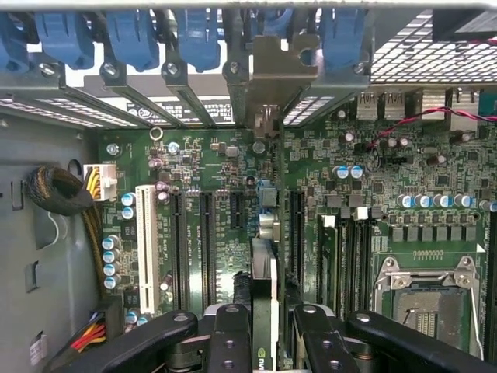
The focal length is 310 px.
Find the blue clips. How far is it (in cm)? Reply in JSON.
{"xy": [131, 35], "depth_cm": 8.5}
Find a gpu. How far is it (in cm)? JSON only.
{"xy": [264, 272], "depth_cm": 13.5}
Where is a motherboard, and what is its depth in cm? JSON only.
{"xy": [232, 163], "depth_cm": 21.1}
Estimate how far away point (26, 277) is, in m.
0.151
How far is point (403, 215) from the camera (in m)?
0.214
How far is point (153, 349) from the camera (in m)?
0.086
